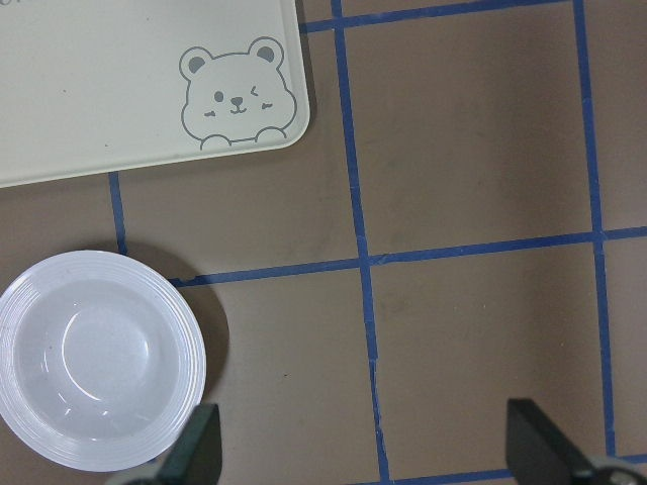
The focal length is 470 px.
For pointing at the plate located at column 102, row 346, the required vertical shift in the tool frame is down.
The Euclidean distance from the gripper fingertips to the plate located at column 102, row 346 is 414 millimeters.
